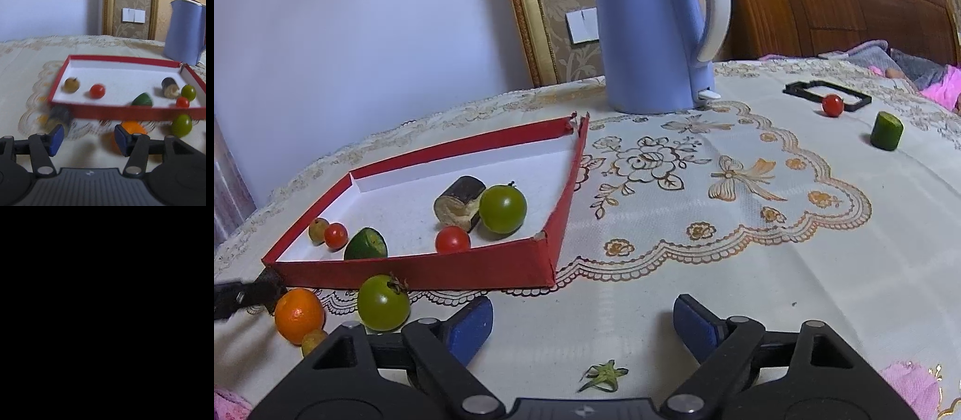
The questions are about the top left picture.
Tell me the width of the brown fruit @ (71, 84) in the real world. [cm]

2.8

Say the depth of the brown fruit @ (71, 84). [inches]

10.6

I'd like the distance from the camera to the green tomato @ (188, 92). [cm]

24.9

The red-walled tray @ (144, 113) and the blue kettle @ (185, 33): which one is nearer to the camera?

red-walled tray

